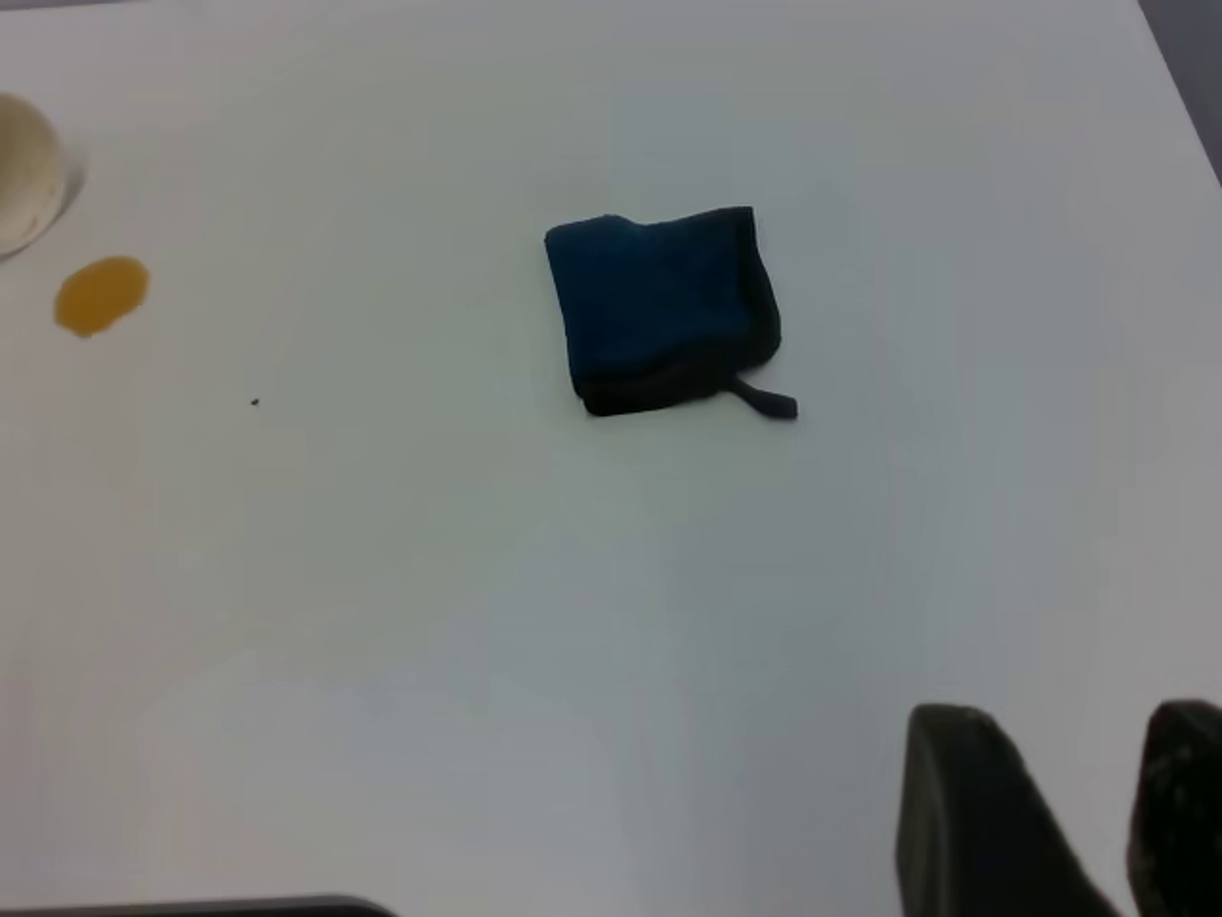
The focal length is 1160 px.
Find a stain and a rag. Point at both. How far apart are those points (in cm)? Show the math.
Stain: at (100, 295), depth ≈ 62.5 cm
Rag: at (659, 306), depth ≈ 58.5 cm
Gap in the image plane ≈ 29.7 cm
Depth gap = 62.5 - 58.5 = 4.0 cm
Total distance = √(gap in the image plane² + depth gap²) = √(29.7² + 4.0²) = 30.0 cm
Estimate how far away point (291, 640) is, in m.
0.514
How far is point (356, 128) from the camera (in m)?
0.680
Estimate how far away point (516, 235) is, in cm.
63.1
